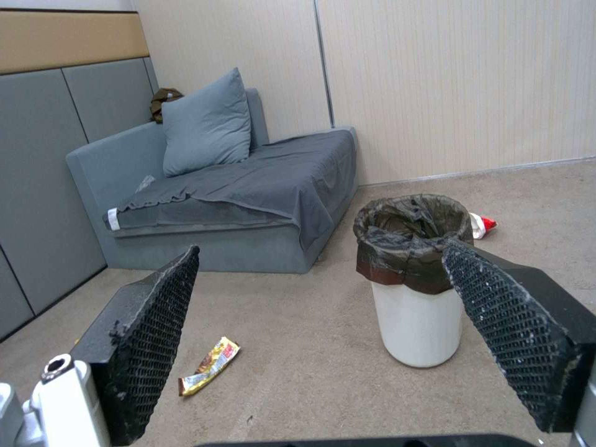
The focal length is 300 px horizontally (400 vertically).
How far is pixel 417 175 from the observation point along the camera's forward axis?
5.590 feet

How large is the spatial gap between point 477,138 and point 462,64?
29.0 cm

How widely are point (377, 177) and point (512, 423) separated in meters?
1.35

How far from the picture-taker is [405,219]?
2.665 ft

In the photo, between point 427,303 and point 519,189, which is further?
point 519,189

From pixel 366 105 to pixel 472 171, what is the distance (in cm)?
61.7

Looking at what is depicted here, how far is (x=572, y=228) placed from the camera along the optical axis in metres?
0.99

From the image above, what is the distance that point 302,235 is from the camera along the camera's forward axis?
3.712 ft

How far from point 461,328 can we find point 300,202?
587 millimetres

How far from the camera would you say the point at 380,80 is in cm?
157.5

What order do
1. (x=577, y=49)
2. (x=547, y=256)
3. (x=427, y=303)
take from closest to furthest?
(x=427, y=303) < (x=547, y=256) < (x=577, y=49)

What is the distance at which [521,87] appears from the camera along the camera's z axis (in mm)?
1349

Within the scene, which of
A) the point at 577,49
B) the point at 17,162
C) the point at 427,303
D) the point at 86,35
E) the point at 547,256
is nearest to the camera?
the point at 427,303

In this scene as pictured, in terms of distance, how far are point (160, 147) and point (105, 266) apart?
66.0 cm

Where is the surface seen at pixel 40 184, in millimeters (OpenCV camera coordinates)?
(-1350, -185, 1597)

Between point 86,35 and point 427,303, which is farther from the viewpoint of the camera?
point 86,35

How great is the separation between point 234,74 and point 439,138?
113.7 centimetres

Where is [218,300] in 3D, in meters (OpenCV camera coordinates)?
(-0.308, 0.212, 1.223)

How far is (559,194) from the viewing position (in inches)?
46.53

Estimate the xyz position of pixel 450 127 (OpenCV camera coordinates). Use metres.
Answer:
(0.798, -0.394, 1.538)

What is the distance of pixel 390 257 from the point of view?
648 millimetres

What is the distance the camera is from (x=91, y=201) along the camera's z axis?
171.6 cm

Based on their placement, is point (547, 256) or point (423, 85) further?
point (423, 85)
